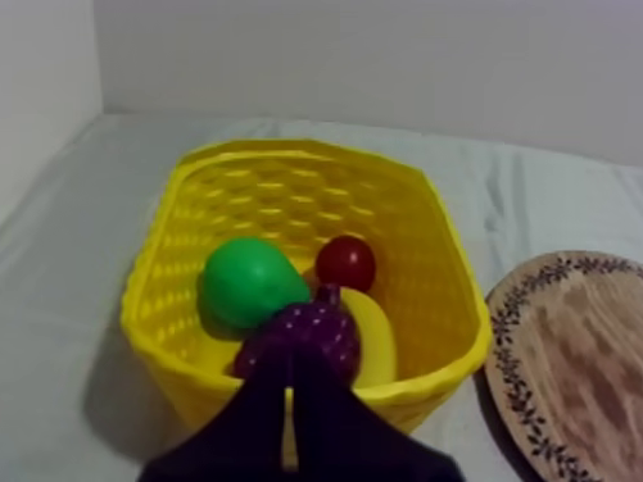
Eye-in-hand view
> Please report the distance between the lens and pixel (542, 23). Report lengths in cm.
about 58.1 cm
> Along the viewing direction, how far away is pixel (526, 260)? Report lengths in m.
about 0.455 m
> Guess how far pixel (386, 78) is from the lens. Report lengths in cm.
about 64.8 cm
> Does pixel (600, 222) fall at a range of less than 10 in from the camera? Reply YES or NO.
NO
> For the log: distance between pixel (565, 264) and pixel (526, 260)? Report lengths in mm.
about 44 mm
